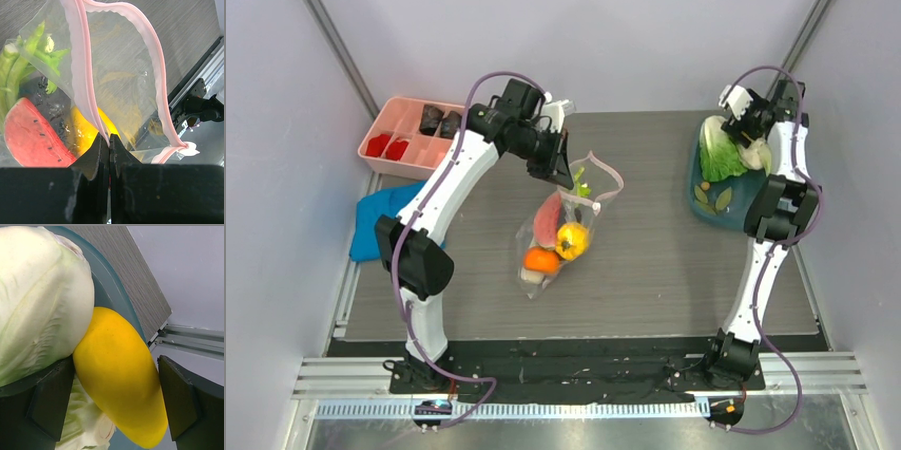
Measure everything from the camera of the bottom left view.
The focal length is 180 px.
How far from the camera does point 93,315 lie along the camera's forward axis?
12.0 cm

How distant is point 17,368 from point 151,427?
9.9 cm

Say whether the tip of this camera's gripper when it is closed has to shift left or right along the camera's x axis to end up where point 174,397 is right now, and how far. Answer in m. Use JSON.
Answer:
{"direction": "right", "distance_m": 0.034}

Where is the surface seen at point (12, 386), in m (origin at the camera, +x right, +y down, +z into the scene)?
(-0.046, 0.022, 0.085)

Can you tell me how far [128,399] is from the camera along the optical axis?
4.84 inches

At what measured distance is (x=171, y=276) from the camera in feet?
0.827

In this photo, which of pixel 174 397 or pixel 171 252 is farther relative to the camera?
pixel 171 252

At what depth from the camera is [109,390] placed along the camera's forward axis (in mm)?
119

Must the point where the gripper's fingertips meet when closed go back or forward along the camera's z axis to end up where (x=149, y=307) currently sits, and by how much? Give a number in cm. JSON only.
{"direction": "forward", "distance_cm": 13.0}

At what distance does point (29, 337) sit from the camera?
95mm

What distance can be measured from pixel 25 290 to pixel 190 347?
10.36 inches

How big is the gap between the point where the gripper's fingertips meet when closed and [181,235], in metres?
0.158

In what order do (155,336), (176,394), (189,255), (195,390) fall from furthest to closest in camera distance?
(155,336)
(189,255)
(176,394)
(195,390)

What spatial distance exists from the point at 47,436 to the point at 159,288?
253 millimetres

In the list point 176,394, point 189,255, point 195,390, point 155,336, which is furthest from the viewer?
point 155,336

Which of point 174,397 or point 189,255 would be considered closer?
point 174,397

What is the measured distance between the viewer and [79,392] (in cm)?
14.2

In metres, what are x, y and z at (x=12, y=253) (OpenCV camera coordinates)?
(-0.048, -0.041, 0.090)

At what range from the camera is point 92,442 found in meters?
0.147

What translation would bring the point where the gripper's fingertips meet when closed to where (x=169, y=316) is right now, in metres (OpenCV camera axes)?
(0.099, -0.055, 0.169)

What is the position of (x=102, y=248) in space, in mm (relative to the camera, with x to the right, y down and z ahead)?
(-12, -112, 228)

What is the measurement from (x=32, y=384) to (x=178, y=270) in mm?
223

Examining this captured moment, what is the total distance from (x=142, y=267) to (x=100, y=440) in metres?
0.225

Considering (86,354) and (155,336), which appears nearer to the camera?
(86,354)

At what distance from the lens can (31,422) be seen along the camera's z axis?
0.080m

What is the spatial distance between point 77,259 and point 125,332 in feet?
0.170

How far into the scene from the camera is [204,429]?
0.231ft
